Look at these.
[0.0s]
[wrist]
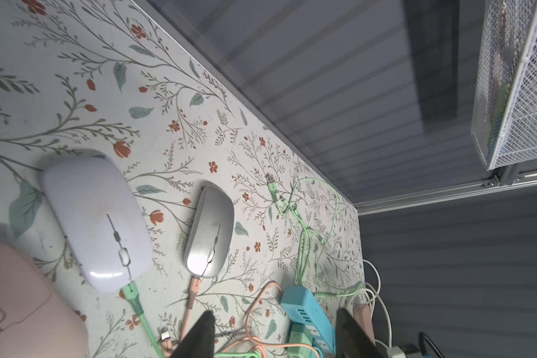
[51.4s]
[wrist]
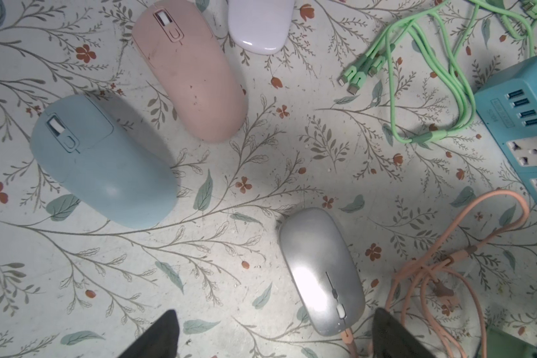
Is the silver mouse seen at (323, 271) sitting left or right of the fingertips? right
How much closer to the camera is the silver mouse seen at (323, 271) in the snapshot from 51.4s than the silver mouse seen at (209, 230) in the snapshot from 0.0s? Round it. 3 inches
